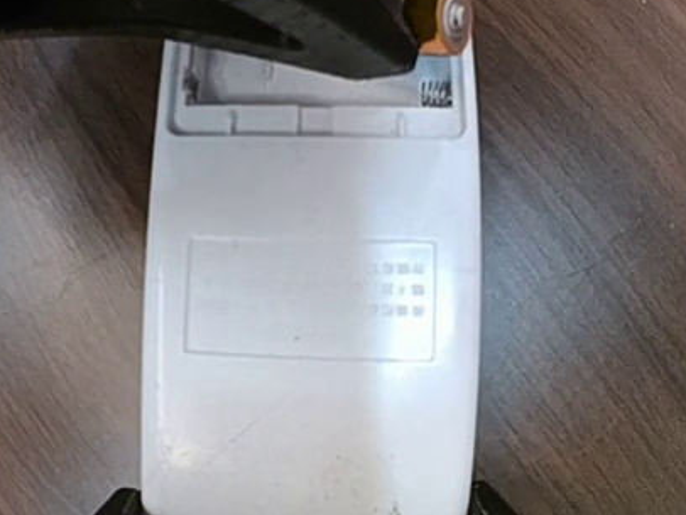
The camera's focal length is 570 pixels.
distance from camera to point (560, 21) in inches?
=> 4.2
Is point (110, 71) in excess of 2 inches from the lens? Yes or no?
=> yes
What's the depth of point (546, 402) in this frame in inches?
=> 4.0
Has point (367, 233) got more than 1 inch of space between it and the camera? Yes or no?
=> yes
Can you tell how far point (402, 144) is from the camera in inches?
=> 3.5
